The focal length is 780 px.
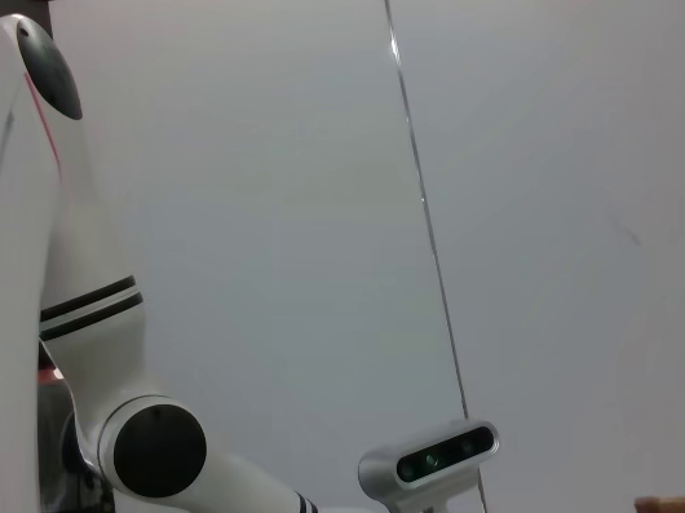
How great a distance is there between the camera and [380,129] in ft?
3.457

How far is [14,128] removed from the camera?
389 millimetres

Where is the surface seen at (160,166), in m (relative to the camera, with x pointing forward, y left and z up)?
(1.023, 0.234, 0.117)

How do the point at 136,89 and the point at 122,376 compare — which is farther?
the point at 136,89

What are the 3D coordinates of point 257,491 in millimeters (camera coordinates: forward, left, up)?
(570, 61, -171)

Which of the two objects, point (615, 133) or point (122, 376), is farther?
point (615, 133)

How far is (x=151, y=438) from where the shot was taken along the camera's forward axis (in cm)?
53.4

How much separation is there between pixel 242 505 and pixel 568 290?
0.613 meters

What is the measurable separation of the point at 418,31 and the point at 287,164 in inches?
10.44

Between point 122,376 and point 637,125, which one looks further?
point 637,125

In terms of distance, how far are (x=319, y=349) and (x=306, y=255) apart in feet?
0.404

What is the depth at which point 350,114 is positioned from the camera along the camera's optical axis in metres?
1.055

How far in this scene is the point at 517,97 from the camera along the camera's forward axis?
3.543 ft

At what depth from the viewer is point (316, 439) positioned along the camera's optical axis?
96.7cm

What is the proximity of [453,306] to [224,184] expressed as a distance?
338 mm

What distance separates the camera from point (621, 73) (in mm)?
1098

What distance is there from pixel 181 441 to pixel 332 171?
0.562 m

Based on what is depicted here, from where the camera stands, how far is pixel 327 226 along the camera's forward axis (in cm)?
102.2

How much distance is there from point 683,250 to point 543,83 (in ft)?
0.971

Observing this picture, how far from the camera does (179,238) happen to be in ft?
3.297

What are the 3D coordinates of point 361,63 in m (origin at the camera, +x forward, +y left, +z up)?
(1.071, -0.026, 0.262)
